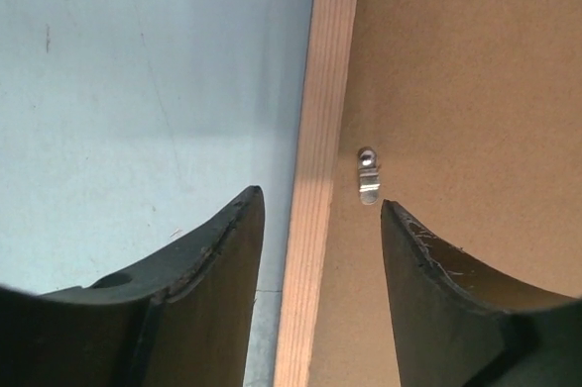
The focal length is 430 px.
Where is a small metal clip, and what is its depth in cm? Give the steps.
Pixel: (367, 157)
Edge pixels: (368, 147), (368, 204)
Span in pixels = 204 - 147 = 57 px
Physical span ≈ 2.5 cm
Distance = focal length × physical span / span in pixels = 430 × 2.5 / 57 = 18.9 cm
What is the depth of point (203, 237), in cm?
10.4
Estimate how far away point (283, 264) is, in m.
0.19
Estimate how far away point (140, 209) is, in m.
0.18
